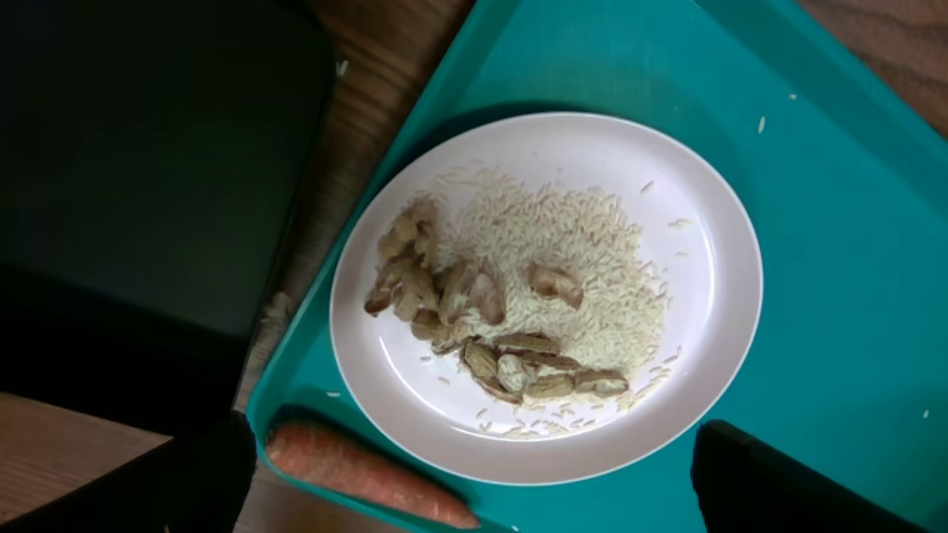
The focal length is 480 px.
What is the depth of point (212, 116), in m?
0.187
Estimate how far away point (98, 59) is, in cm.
17.8
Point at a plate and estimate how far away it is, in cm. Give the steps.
Pixel: (578, 150)
Edge pixels: (331, 299), (762, 299)
Size in the image = 762 − 331 = 431 px
Real size ≈ 18.3 cm
Depth = focal length × real size ÷ size in the image = 480 × 18.3 ÷ 431 = 20.4 cm
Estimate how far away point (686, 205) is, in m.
0.201
